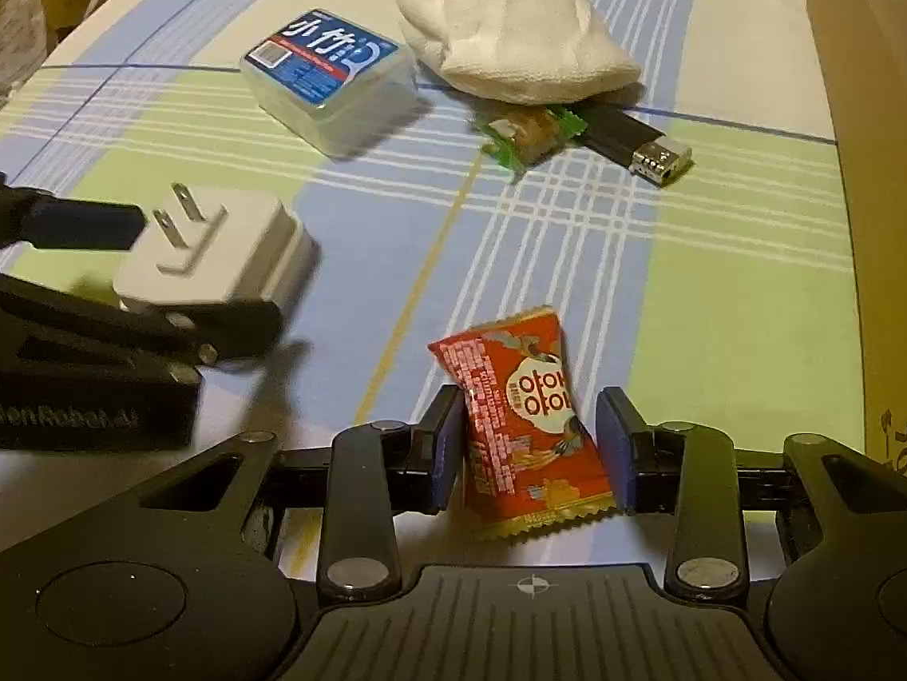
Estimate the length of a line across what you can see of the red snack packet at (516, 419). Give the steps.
Physical span ≈ 5.2 cm
Edge pixels: (487, 324), (549, 528)
Span in the image = √((549 − 487)² + (528 − 324)²) = 213 px
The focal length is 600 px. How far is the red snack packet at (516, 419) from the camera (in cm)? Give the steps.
Distance from the camera = focal length × physical span / span in the image = 600 × 5.2 / 213 = 14.6 cm
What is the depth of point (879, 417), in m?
0.152
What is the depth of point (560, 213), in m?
0.226
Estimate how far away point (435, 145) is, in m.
0.255
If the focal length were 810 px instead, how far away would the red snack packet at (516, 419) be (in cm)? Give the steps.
Distance from the camera = focal length × physical span / span in the image = 810 × 5.2 / 213 = 19.8 cm
